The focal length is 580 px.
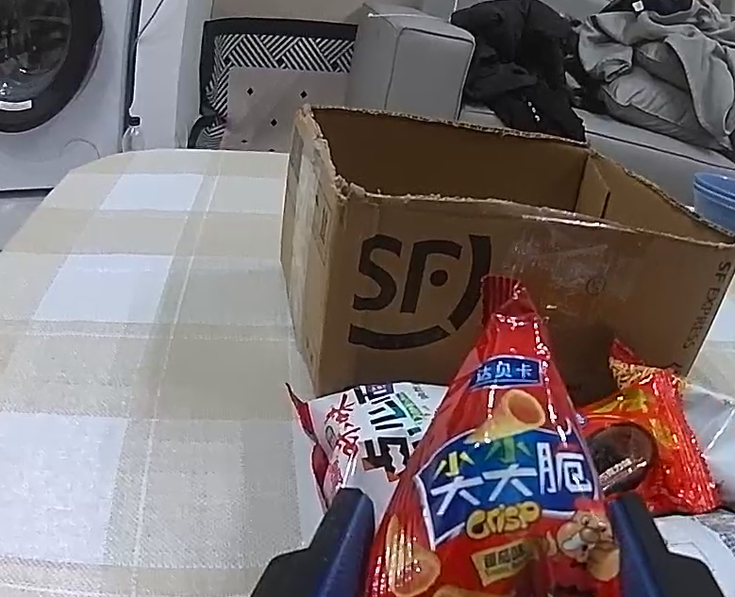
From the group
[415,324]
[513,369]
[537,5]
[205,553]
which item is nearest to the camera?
[513,369]

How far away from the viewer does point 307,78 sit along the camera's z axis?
8.328 ft

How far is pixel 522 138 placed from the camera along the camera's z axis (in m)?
0.444

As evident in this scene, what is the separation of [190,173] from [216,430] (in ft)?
1.322

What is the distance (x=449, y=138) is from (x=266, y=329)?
198 mm

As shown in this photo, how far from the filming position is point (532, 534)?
114 mm

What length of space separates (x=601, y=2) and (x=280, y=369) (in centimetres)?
284.2

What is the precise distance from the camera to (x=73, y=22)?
1.568 m

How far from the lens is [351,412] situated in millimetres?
257

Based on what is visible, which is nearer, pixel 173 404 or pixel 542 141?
pixel 173 404

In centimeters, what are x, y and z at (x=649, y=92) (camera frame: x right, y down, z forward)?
(110.0, -87.2, 205.8)

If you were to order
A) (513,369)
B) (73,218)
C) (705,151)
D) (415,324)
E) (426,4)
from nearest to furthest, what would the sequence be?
(513,369), (415,324), (73,218), (705,151), (426,4)

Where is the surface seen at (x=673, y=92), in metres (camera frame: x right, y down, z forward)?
(1.211, -0.890, 2.052)

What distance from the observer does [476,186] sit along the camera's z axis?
45.9 centimetres

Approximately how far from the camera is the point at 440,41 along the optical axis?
1.460 meters

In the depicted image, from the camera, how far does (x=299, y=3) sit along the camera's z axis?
246.5cm

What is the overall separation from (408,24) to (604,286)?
1474mm

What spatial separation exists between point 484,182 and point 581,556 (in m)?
0.381

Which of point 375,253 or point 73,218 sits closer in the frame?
point 375,253

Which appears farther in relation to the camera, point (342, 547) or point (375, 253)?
point (375, 253)

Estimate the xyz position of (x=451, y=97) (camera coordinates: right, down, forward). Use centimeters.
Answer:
(21.5, -56.4, 154.4)

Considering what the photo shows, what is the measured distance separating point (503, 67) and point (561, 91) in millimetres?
265

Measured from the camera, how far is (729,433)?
0.251 metres
